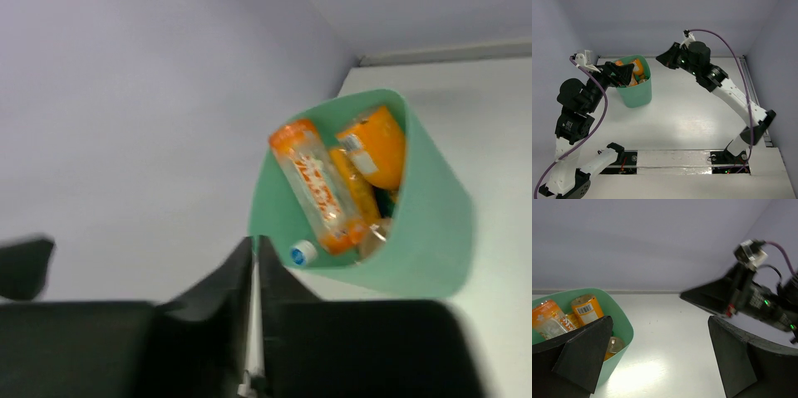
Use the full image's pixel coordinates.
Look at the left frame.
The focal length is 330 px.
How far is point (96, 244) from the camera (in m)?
0.595
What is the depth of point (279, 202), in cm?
45.9
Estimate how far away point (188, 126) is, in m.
0.629
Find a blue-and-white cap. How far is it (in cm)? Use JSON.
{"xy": [303, 251], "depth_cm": 41.3}
